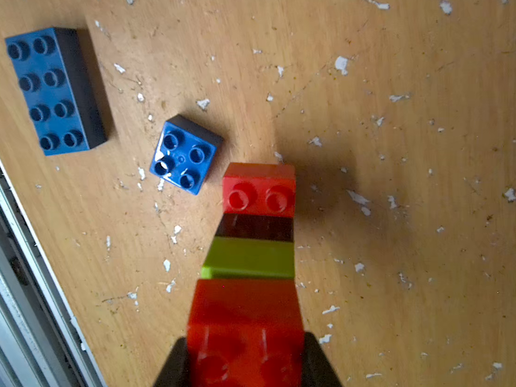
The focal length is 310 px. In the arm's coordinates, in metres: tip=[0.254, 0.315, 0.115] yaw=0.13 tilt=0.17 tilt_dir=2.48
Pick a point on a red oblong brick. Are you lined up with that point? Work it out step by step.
Red oblong brick: pixel (243, 308)
Where the gripper would land: (236, 353)
Error right in the picture ≈ 0.001 m
Error up in the picture ≈ 0.019 m
Picture right, in the arm's axes = (cos(yaw), sin(yaw)) = (cos(0.13), sin(0.13)) = (0.992, 0.130)
Picture up, in the arm's axes = (-sin(yaw), cos(yaw)) = (-0.130, 0.992)
Move = error right × picture right + error up × picture up = 0.001 × (0.992, 0.130) + 0.019 × (-0.130, 0.992) = (-0.001, 0.019) m
Goal = tip + move = (0.254, 0.315) + (-0.001, 0.019) = (0.253, 0.334) m
Distance to move = √((-0.001)² + 0.019²) = 0.019 m
Lined up (within 0.02 m)? 0.019 < 0.02, so yes
